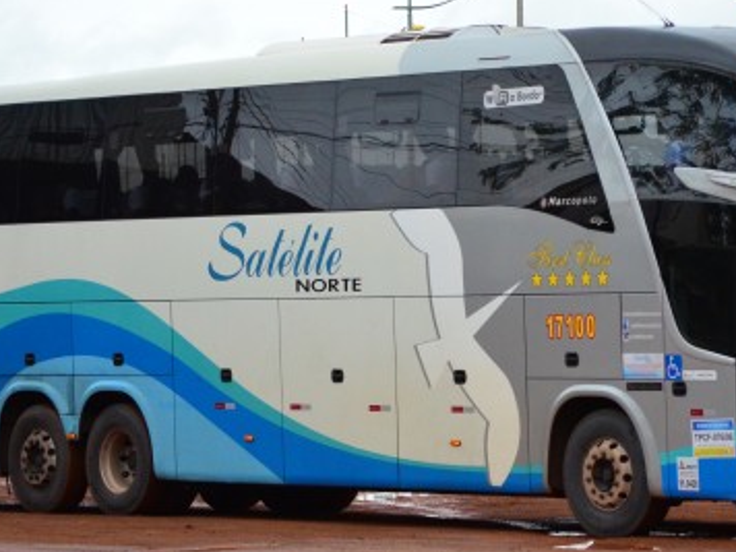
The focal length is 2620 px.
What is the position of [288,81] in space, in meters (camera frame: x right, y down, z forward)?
(-0.73, -1.77, 23.95)

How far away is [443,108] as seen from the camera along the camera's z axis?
2251cm

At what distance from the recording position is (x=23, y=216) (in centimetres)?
2628

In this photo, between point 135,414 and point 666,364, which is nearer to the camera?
point 666,364

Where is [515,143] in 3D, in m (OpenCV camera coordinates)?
(1.23, -1.10, 21.84)

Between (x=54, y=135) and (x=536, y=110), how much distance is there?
6.24 meters

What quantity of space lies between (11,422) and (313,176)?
5.05 metres

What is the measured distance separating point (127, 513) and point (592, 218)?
6.52 meters

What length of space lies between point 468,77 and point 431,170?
2.83ft

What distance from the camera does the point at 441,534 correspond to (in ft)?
72.2

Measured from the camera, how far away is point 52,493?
26081 millimetres

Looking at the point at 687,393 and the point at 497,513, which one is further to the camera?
the point at 497,513

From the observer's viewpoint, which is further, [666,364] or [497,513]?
[497,513]

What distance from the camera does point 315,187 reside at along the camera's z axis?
2357 cm

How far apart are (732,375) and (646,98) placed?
2.36m

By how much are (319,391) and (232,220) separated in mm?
1844

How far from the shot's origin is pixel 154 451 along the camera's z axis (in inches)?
989

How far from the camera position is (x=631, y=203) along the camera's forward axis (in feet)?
68.6

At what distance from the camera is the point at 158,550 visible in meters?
19.6

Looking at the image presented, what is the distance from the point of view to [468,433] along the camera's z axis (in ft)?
73.3

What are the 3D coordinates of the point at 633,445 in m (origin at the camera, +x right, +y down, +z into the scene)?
(2.12, 1.35, 20.89)
